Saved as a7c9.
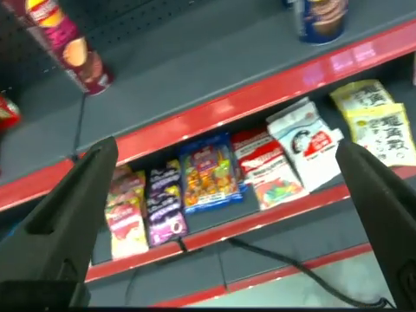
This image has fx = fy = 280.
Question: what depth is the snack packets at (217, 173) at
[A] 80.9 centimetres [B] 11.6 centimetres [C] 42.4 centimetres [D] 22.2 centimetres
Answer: [A] 80.9 centimetres

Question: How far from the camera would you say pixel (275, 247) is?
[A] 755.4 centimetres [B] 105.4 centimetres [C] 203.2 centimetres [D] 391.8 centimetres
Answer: [B] 105.4 centimetres

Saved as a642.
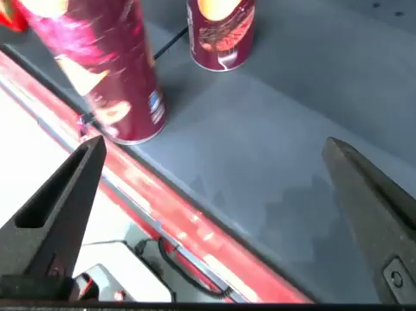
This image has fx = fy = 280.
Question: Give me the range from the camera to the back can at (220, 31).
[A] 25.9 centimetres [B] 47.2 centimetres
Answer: [A] 25.9 centimetres

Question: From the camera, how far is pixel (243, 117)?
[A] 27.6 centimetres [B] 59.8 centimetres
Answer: [A] 27.6 centimetres

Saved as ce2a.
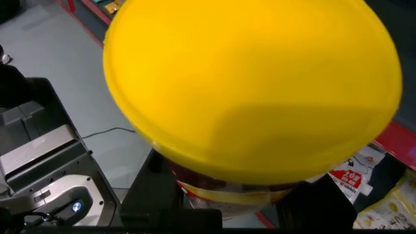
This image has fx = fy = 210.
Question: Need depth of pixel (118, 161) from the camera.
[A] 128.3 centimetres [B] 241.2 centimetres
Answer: [A] 128.3 centimetres

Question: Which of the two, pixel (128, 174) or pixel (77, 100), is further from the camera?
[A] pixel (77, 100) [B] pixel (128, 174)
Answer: [A] pixel (77, 100)

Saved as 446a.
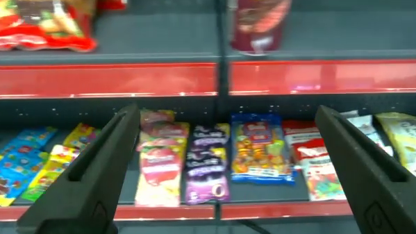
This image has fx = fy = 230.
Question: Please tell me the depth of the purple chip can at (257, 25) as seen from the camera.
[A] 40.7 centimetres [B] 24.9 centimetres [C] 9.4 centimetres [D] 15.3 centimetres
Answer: [B] 24.9 centimetres

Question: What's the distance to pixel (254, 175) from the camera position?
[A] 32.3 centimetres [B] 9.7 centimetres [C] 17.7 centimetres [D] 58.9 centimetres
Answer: [D] 58.9 centimetres

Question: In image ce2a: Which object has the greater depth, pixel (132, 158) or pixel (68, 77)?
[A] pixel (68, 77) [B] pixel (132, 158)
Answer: [A] pixel (68, 77)

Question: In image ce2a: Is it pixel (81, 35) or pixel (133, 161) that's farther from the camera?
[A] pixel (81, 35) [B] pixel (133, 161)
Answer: [A] pixel (81, 35)

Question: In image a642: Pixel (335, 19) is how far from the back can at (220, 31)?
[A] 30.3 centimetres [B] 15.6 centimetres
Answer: [B] 15.6 centimetres

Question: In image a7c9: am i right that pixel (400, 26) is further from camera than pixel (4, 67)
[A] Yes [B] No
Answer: [B] No

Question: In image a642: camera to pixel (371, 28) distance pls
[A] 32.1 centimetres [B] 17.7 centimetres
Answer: [A] 32.1 centimetres

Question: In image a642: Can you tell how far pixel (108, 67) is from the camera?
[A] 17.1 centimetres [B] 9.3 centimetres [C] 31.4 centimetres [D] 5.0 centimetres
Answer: [A] 17.1 centimetres

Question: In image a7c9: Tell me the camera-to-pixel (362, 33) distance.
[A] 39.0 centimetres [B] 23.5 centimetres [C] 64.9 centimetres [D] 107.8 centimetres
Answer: [A] 39.0 centimetres

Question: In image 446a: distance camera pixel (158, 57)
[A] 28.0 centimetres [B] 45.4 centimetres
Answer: [A] 28.0 centimetres

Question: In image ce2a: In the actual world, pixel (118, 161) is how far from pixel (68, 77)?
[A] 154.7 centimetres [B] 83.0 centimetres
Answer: [B] 83.0 centimetres

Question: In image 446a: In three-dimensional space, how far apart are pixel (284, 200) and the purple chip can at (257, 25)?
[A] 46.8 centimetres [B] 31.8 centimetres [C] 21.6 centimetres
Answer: [A] 46.8 centimetres

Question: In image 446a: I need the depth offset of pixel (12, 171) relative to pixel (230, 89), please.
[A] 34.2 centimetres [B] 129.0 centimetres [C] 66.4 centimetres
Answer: [A] 34.2 centimetres

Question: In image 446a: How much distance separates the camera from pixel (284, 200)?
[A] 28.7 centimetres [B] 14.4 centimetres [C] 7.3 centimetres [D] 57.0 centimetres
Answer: [D] 57.0 centimetres

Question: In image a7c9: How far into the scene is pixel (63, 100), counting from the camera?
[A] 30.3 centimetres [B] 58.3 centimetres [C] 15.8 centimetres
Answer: [B] 58.3 centimetres

